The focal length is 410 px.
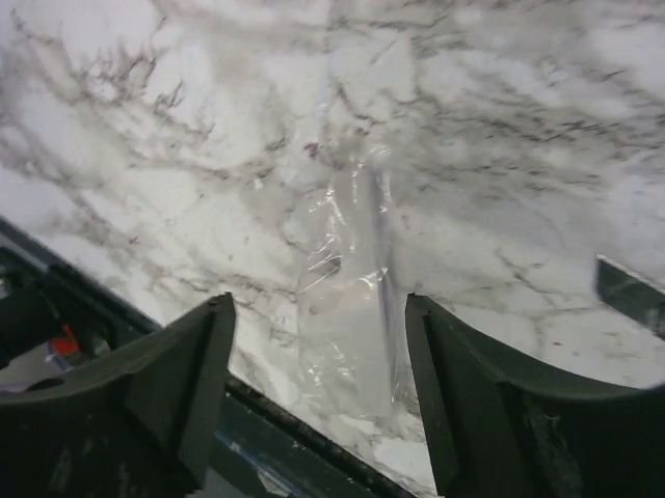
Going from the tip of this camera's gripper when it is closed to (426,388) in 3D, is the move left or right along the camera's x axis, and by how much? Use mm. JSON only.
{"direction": "right", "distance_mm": 32}

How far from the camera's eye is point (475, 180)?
0.604 feet

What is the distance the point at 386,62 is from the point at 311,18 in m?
0.044

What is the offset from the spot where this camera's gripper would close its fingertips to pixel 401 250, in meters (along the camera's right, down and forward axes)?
(0.041, -0.020, 0.067)

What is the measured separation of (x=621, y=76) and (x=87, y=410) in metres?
0.186

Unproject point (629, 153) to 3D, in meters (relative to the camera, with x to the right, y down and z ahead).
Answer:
(0.111, -0.038, 0.153)

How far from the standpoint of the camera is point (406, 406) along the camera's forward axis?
0.259 m

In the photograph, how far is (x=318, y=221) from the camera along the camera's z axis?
0.774ft

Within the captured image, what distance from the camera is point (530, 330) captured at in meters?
0.199

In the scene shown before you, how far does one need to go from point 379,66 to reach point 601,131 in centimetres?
9.5

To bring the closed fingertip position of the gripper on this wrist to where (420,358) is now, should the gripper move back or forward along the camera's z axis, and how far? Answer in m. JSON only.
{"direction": "back", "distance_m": 0.024}

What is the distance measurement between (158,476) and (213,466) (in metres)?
0.388

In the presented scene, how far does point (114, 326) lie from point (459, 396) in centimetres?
40.0

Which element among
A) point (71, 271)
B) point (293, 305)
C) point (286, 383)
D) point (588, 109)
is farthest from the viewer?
point (71, 271)

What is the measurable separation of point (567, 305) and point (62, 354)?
53.3 cm

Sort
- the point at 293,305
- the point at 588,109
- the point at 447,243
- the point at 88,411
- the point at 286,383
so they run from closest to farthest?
the point at 88,411 < the point at 588,109 < the point at 447,243 < the point at 293,305 < the point at 286,383

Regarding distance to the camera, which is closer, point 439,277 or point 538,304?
point 538,304

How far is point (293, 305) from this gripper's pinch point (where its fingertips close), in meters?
0.127

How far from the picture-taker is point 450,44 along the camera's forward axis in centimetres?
16.8

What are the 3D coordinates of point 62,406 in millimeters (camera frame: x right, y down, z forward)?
(-38, 22, 56)

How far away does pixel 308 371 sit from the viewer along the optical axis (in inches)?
11.50

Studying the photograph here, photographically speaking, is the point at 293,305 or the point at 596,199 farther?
the point at 293,305

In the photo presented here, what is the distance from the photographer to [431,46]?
0.562 feet

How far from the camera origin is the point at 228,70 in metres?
0.226

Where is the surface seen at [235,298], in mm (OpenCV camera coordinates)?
(-74, 34, 300)

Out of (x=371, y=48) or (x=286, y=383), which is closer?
(x=371, y=48)

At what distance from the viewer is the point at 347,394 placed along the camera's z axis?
28.1 cm
